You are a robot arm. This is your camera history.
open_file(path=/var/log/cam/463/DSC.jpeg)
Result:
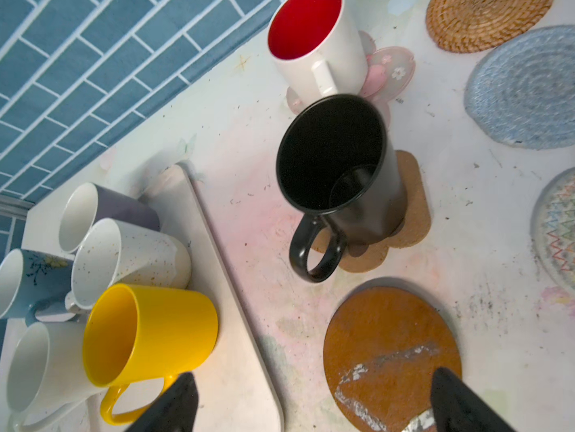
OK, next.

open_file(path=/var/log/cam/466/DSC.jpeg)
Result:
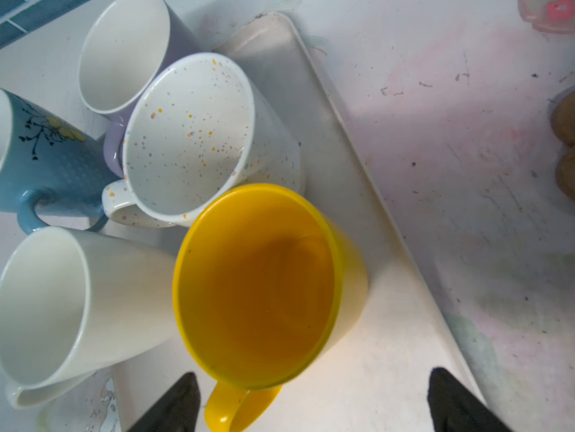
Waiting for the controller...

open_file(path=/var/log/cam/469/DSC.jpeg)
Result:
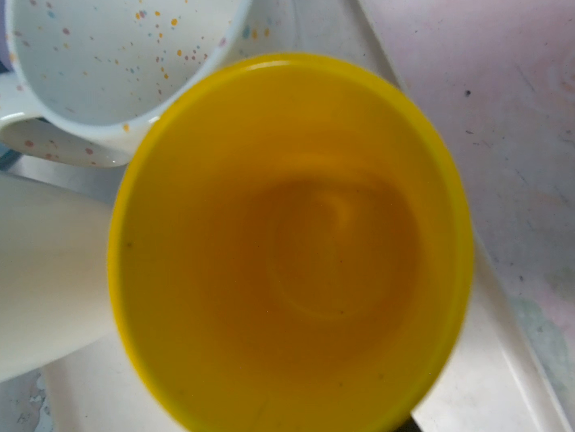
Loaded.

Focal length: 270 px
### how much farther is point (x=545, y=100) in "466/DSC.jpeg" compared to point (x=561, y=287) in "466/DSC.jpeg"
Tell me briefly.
Roughly 23 mm.

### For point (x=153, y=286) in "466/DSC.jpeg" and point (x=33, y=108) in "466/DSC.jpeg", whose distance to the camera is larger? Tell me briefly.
Point (x=33, y=108) in "466/DSC.jpeg".

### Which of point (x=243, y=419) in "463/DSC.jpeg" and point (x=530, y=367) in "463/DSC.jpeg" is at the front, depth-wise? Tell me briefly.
I'd say point (x=530, y=367) in "463/DSC.jpeg".

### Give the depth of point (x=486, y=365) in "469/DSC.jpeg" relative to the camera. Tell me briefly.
Looks like 125 mm.

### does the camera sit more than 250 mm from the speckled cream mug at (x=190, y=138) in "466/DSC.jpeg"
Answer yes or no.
No.

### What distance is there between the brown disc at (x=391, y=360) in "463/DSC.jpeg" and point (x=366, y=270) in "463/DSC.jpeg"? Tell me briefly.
About 72 mm apart.

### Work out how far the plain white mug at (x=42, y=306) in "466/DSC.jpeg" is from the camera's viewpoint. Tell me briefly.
The plain white mug at (x=42, y=306) in "466/DSC.jpeg" sits about 181 mm away.

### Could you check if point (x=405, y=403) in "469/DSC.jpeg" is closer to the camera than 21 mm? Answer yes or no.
No.

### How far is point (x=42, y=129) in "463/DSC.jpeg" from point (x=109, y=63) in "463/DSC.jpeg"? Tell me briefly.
About 219 mm apart.

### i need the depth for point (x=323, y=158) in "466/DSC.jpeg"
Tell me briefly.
Approximately 227 mm.

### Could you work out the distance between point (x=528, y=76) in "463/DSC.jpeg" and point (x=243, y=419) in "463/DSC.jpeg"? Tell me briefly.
Looks like 396 mm.

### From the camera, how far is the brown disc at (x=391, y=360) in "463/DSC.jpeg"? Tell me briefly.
About 209 mm.

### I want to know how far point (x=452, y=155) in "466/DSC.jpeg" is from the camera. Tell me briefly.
I'd estimate 188 mm.

